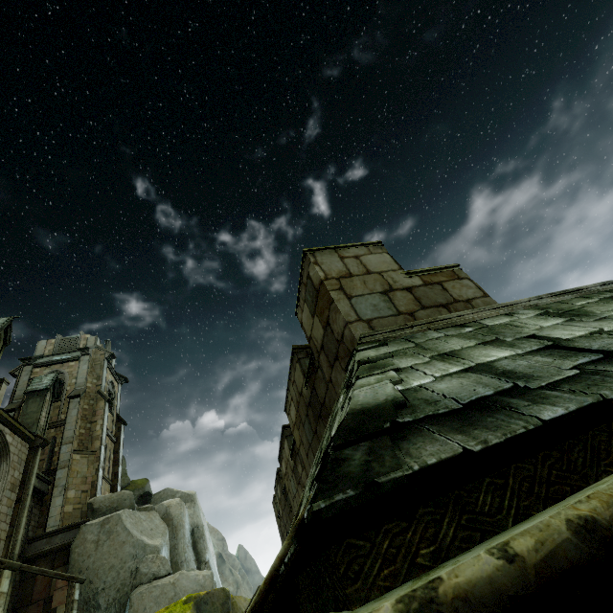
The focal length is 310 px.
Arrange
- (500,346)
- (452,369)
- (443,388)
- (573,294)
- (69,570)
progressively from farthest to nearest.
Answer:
(69,570) > (573,294) > (500,346) > (452,369) > (443,388)

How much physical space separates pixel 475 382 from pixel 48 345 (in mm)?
36598

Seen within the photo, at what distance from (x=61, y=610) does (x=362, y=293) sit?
21.0 meters

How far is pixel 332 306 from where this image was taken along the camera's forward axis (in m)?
3.84

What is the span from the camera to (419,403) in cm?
171

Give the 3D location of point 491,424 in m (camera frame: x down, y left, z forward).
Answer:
(0.52, -0.82, 1.36)

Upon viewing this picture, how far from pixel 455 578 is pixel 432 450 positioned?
1.70 feet

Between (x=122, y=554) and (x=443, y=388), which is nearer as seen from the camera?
(x=443, y=388)

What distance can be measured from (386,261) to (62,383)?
3043 cm

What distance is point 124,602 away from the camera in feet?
51.5

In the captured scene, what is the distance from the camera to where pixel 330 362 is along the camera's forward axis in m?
4.21

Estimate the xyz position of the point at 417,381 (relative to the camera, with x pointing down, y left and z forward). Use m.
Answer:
(0.50, -0.73, 2.03)

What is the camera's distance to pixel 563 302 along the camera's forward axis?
3.65 m

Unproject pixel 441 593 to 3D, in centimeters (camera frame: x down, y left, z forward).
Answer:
(66, -31, 70)

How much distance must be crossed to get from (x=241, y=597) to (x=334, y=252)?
85.9 feet

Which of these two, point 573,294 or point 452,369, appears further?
point 573,294

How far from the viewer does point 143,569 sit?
16.6m

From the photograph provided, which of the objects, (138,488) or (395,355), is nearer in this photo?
(395,355)

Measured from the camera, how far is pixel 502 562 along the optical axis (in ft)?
2.47

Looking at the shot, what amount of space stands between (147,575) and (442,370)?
22.1 metres

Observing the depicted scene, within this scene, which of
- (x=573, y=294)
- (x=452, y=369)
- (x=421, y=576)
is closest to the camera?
(x=421, y=576)

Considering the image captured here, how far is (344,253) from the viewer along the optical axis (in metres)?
4.57

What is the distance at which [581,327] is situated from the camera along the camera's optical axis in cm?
275
